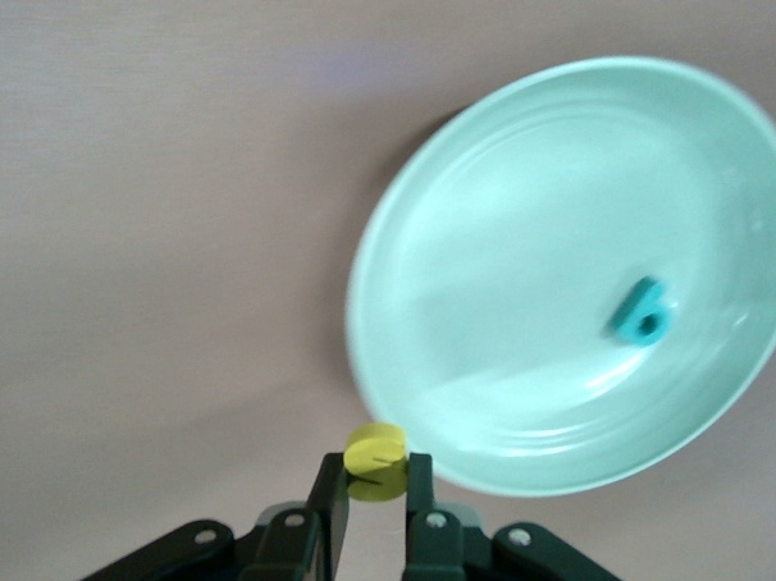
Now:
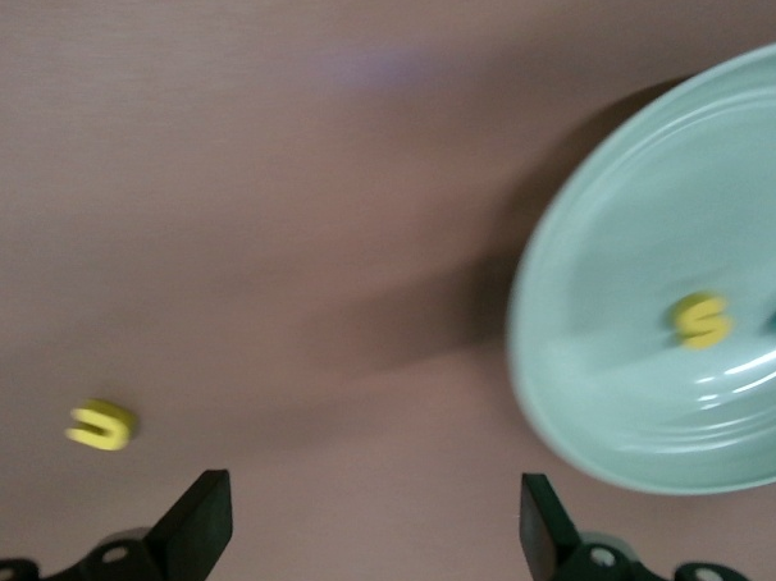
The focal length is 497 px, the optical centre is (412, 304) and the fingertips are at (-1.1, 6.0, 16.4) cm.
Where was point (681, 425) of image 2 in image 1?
[541, 429]
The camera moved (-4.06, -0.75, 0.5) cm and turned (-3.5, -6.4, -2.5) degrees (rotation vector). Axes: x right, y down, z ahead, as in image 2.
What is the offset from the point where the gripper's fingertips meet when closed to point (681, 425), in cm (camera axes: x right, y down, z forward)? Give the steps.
Same point in image 1: (541, 429)
Lens distortion: small
With the camera's turn undone = (541, 429) rotated by (3.5, 6.4, 2.5) degrees = (595, 408)
Shift in x = 595 - 681 = -86 px
Pixels from centre = 595 - 412 = 183 px
Depth = (focal length * move right - pixels from centre * move ahead) / shift = (497 * (-4.06) - 183 * 0.5) / (-86) = (-2017.82 - 91.5) / (-86) = -2109.32 / (-86) = 24.5 cm
Right of the camera ≈ 13.4 cm
Down from the camera ≈ 6.1 cm
From the fingertips = (right, down, depth) - fingertips = (13.4, 6.1, 24.5) - (-1.1, 6.0, 16.4) = (14.5, 0.1, 8.1) cm
If I closed now, would that point be between the fingertips? no
